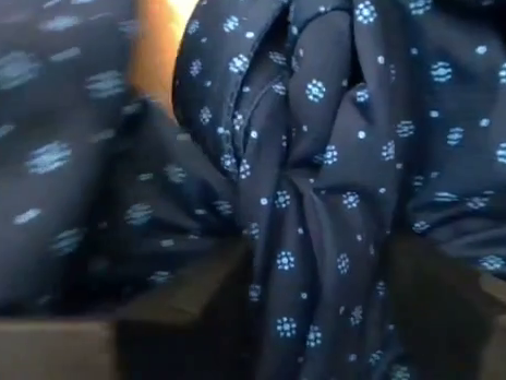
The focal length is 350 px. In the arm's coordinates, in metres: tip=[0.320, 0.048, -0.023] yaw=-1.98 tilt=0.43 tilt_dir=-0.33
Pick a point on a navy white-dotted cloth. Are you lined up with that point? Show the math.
Navy white-dotted cloth: pixel (378, 151)
Going straight down, the gripper lands at: (324, 244)
Gap right in the picture ≈ 0.013 m
Gap up in the picture ≈ 0.026 m
Picture right, in the arm's axes = (cos(yaw), sin(yaw)) = (cos(-1.98), sin(-1.98)) = (-0.398, -0.917)
Picture up, in the arm's axes = (-sin(yaw), cos(yaw)) = (0.917, -0.398)
Move = gap right * picture right + gap up * picture up = 0.013 * (-0.398, -0.917) + 0.026 * (0.917, -0.398) = (0.019, -0.022) m
New position = tip + move = (0.320, 0.048) + (0.019, -0.022) = (0.339, 0.026) m
Distance to move = sqrt(0.019^2 + (-0.022)^2) = 0.029 m
Lined up (within 0.02 m)? 0.029 >= 0.02, so no
